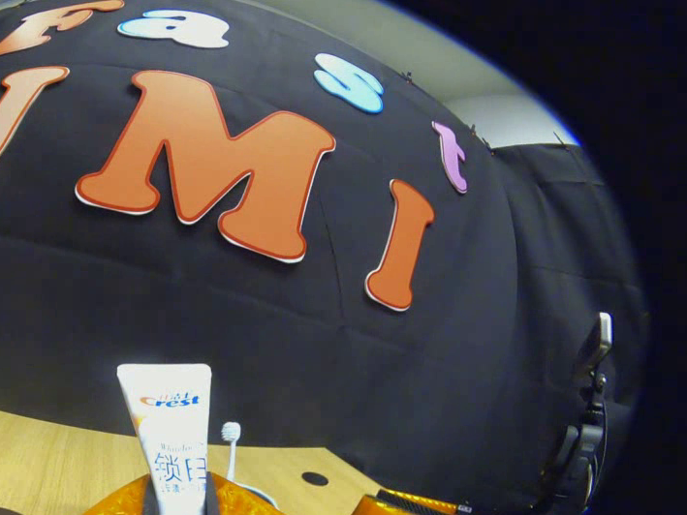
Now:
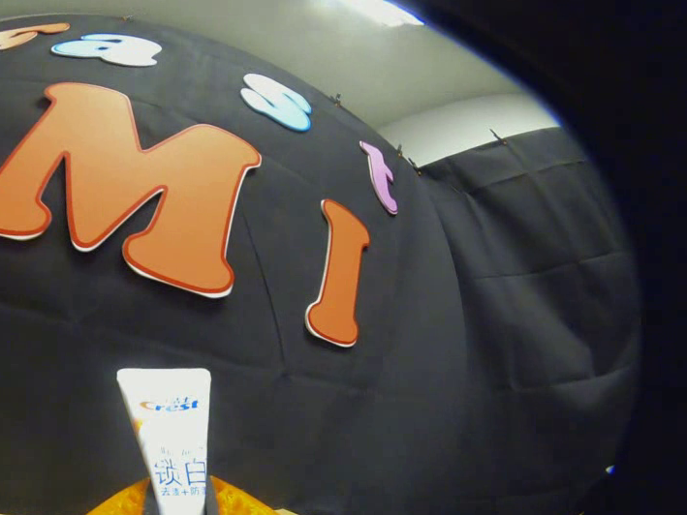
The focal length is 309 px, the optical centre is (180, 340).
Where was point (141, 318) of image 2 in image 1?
[232, 278]
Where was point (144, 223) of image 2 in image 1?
[235, 201]
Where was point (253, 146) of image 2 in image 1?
[329, 131]
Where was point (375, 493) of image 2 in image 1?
[406, 450]
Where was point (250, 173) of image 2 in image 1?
[325, 157]
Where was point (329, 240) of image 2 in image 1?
[395, 216]
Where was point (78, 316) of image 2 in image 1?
[182, 275]
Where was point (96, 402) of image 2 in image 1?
[193, 339]
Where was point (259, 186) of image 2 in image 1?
[332, 167]
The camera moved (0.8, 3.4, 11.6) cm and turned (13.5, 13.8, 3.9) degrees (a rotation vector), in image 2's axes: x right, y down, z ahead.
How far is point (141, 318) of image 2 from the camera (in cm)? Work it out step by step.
Match in image 1: (232, 278)
Lens distortion: too large to triangulate
Estimated depth: about 38.5 cm
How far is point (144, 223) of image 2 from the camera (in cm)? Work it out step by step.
Match in image 1: (235, 201)
Lens distortion: too large to triangulate
Estimated depth: about 38.6 cm
